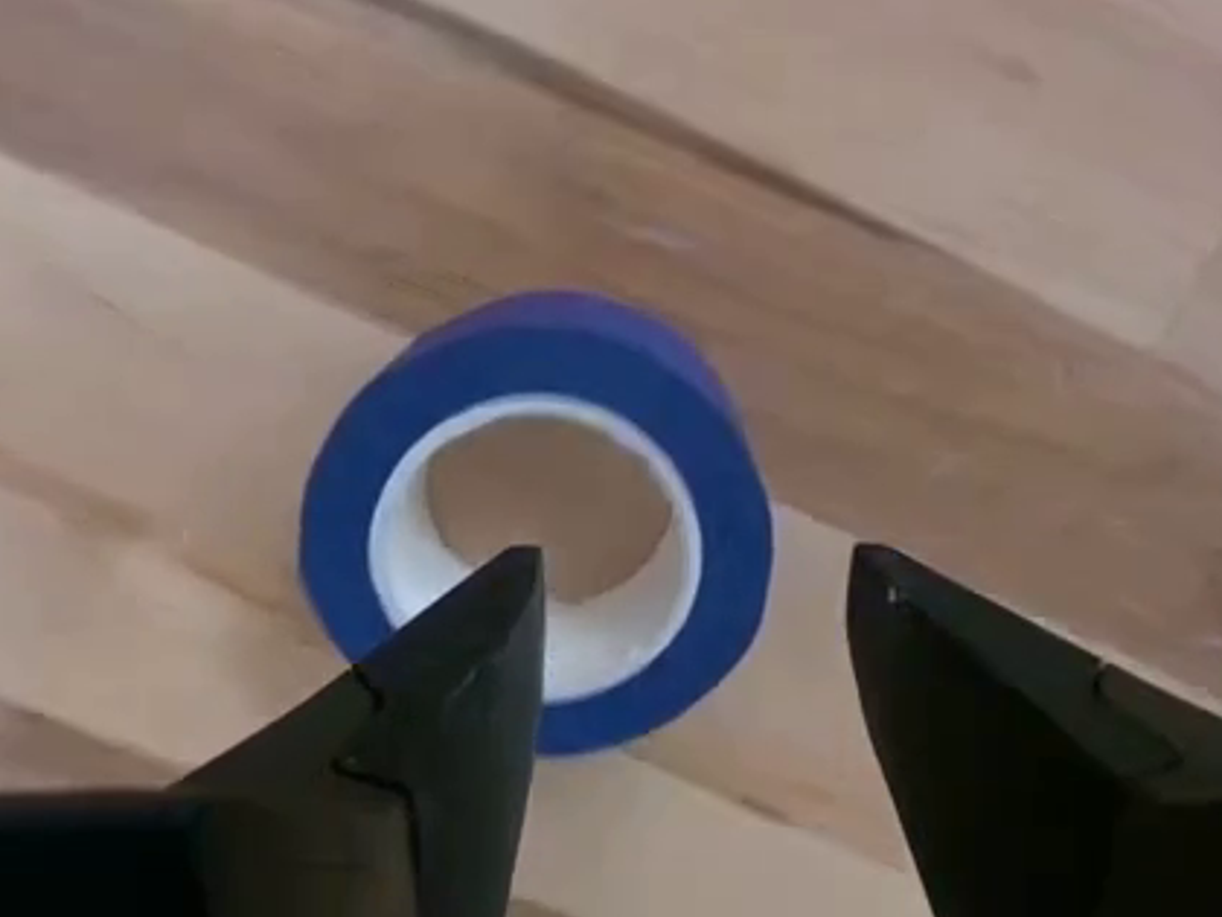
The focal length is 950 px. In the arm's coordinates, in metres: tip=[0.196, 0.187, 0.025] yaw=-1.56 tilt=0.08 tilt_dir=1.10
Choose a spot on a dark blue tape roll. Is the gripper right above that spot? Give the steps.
Dark blue tape roll: at (539, 519)
Going straight down, the gripper lands at: (703, 532)
Error right in the picture ≈ -0.024 m
Error up in the picture ≈ -0.010 m
Picture right, in the arm's axes = (cos(yaw), sin(yaw)) = (cos(-1.56), sin(-1.56)) = (0.011, -1.000)
Picture up, in the arm's axes = (-sin(yaw), cos(yaw)) = (1.000, 0.011)
Move = error right * picture right + error up * picture up = -0.024 * (0.011, -1.000) + (-0.010) * (1.000, 0.011) = (-0.010, 0.024) m
Goal = tip + move = (0.196, 0.187) + (-0.010, 0.024) = (0.186, 0.211) m
Length of the move = sqrt((-0.010)^2 + 0.024^2) = 0.026 m
Lined up (within 0.02 m)? 0.026 >= 0.02, so no
